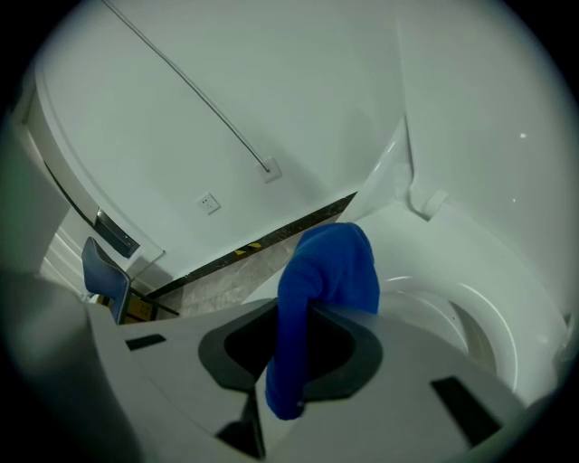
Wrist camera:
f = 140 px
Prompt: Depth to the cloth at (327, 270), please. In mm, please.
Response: approximately 98mm

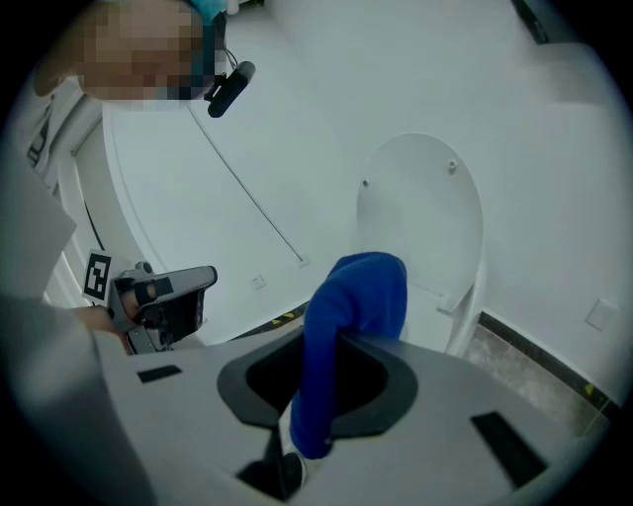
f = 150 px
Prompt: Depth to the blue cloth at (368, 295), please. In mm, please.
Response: approximately 101mm

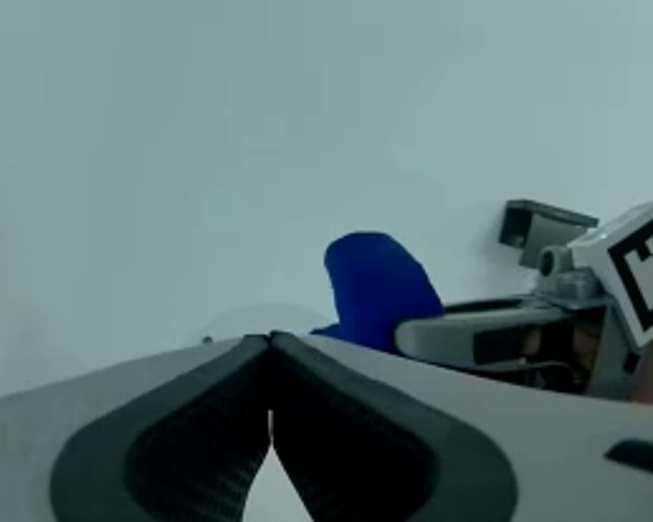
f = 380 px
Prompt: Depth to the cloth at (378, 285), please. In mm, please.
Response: approximately 284mm

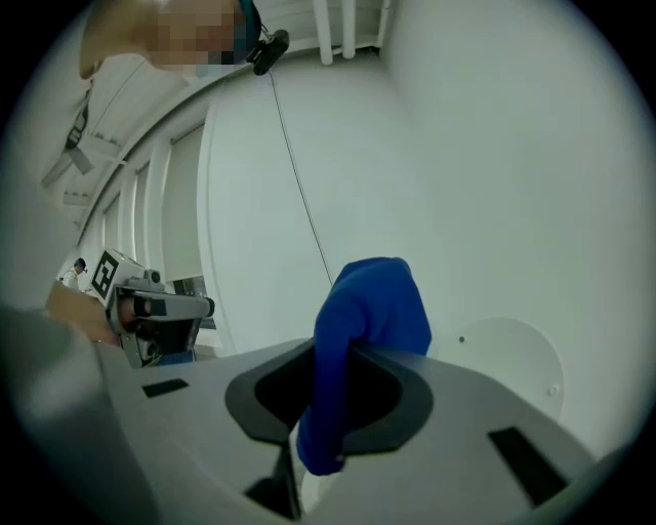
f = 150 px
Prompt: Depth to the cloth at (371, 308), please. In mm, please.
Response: approximately 105mm

